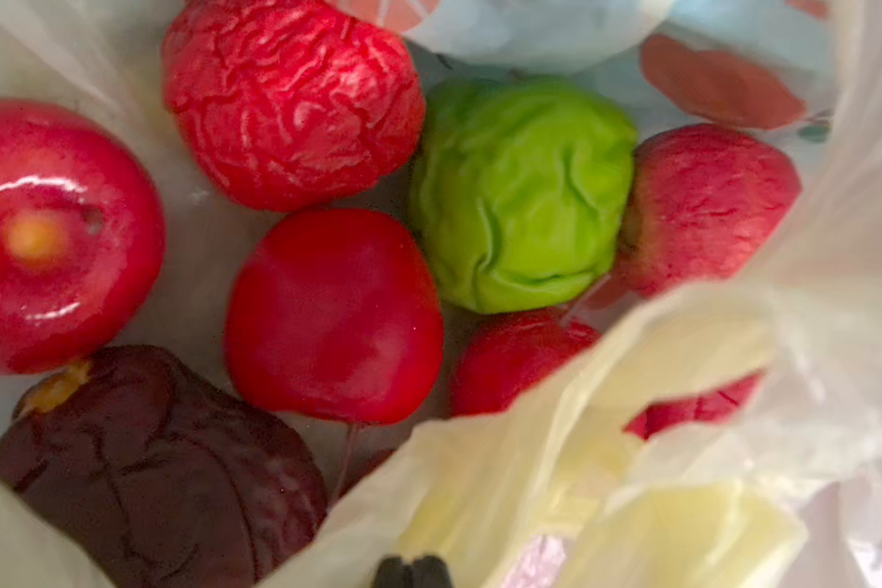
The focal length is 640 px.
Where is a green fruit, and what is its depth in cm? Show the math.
Position in the image: (520, 184)
Edge pixels: (412, 174), (620, 217)
Span in pixels = √((620 - 412)² + (217 - 174)²) = 212 px
Real span ≈ 5.7 cm
Distance = focal length × real span / span in pixels = 640 × 5.7 / 212 = 17.2 cm
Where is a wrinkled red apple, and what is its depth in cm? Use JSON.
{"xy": [716, 184], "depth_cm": 17.2}
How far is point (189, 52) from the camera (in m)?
0.156
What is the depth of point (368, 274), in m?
0.160
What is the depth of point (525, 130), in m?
0.166
